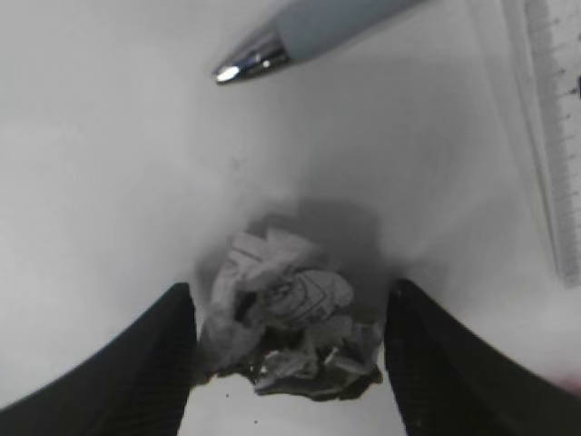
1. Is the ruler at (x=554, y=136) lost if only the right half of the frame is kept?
No
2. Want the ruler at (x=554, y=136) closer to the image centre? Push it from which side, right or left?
Right
